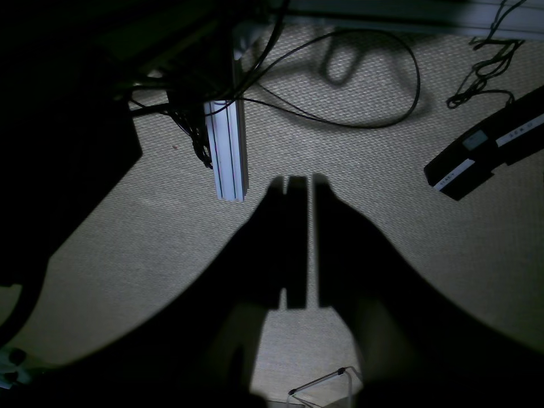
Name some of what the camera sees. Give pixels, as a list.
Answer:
- black power strip [531,128]

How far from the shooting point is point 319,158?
2.271 feet

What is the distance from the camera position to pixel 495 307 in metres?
0.839

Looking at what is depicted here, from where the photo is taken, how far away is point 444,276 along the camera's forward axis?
806mm

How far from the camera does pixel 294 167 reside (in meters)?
0.714

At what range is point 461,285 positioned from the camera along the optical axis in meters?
0.813
